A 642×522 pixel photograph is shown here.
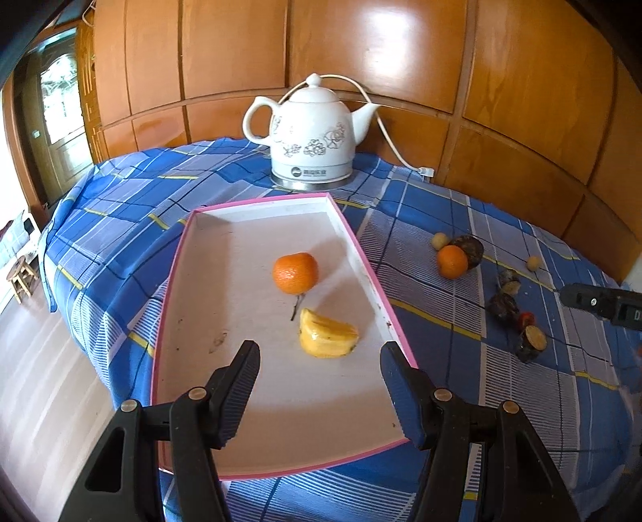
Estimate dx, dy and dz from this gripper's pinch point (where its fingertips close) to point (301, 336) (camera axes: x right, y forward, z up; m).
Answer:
(-0.013, 0.053, -0.008)

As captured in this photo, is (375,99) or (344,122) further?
(375,99)

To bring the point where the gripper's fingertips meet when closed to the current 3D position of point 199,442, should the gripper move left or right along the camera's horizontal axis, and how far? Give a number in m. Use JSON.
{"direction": "left", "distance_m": 0.033}

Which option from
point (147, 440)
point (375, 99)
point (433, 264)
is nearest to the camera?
point (147, 440)

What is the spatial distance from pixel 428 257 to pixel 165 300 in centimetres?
29.3

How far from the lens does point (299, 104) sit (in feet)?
1.013

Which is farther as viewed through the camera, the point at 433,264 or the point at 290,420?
the point at 433,264

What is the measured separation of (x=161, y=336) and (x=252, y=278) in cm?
10.9

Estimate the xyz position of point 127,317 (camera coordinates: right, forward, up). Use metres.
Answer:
(-0.195, 0.193, -0.038)

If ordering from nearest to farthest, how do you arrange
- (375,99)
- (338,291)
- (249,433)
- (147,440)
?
(147,440) → (249,433) → (338,291) → (375,99)

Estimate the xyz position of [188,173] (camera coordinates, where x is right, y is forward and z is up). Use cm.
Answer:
(-29.0, 45.3, 23.5)

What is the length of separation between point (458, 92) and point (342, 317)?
0.495 meters

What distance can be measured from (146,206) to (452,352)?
0.521 metres

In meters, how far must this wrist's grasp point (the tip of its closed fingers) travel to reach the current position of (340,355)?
0.058

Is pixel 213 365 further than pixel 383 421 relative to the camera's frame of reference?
Yes

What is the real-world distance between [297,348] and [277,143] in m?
0.320

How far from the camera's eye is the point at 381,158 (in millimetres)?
498

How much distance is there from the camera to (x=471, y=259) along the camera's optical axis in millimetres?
265

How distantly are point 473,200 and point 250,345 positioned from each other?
0.510m

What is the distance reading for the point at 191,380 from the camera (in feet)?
0.544

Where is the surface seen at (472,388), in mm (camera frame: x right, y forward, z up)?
(134, 170, -95)

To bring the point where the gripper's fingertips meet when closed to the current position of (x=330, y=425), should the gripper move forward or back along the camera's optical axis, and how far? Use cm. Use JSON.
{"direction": "forward", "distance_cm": 2.1}

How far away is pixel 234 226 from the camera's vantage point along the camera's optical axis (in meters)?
0.305

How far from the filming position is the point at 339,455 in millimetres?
136

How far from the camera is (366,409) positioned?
0.160 metres

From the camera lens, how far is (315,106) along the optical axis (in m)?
0.307

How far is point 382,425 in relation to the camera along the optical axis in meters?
0.151
